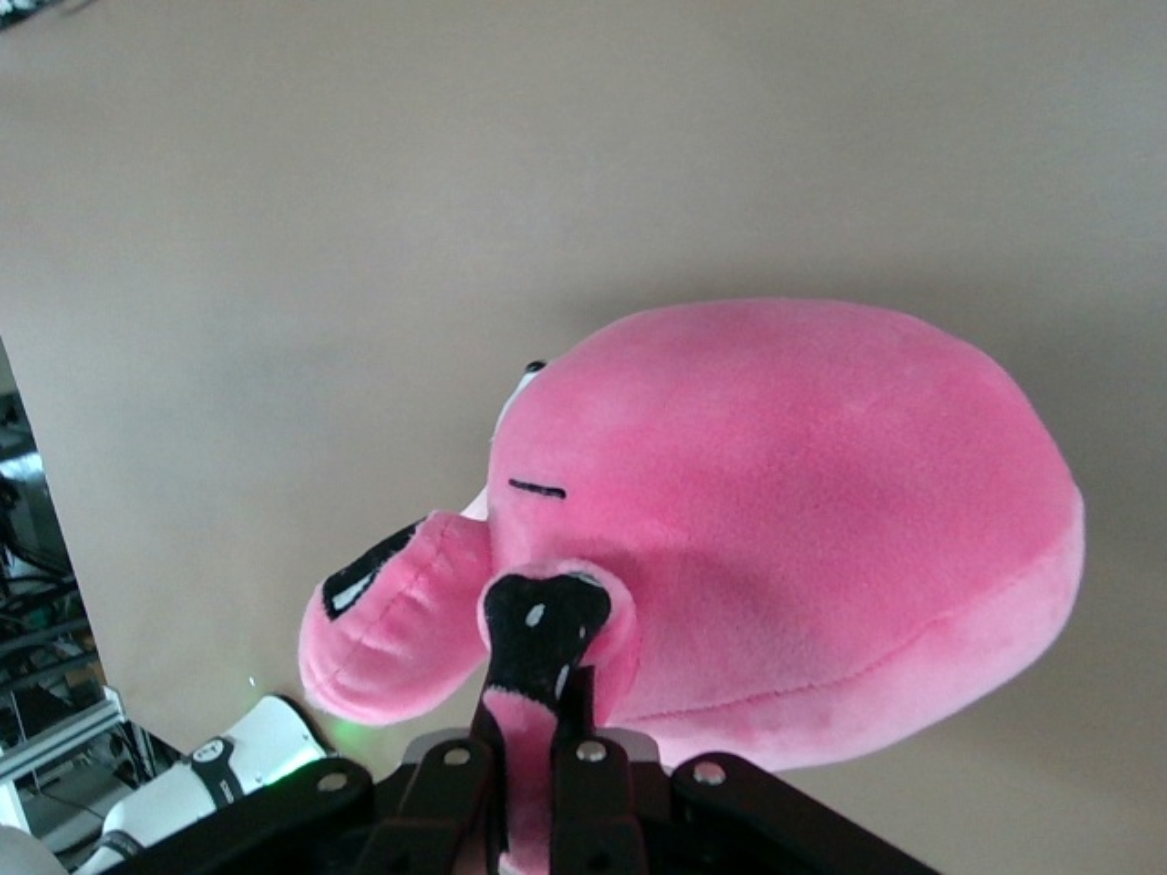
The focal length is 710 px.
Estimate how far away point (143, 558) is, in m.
1.180
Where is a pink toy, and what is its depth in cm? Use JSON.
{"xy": [821, 509], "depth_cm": 17.4}
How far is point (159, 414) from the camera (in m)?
1.012
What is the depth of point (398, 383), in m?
0.721
